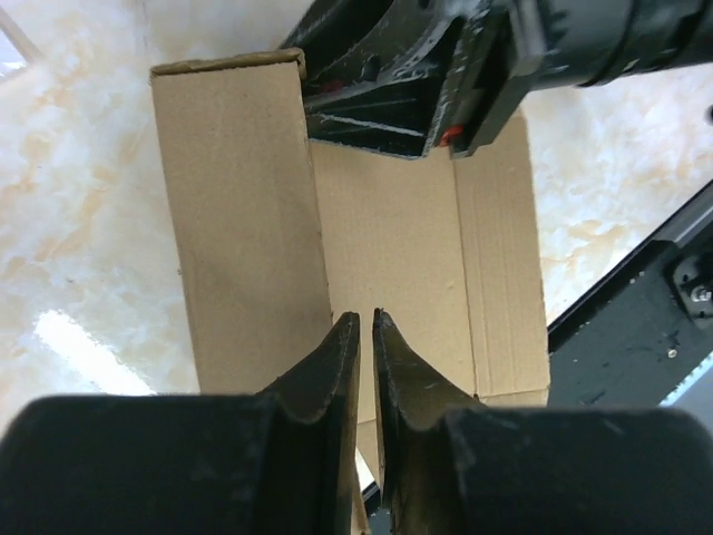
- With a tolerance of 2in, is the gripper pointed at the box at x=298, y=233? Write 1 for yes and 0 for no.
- 1
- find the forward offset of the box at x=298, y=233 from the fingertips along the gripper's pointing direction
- 0.9in.
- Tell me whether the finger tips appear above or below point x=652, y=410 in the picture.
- Above.
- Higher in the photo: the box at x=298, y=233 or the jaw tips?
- The box at x=298, y=233.
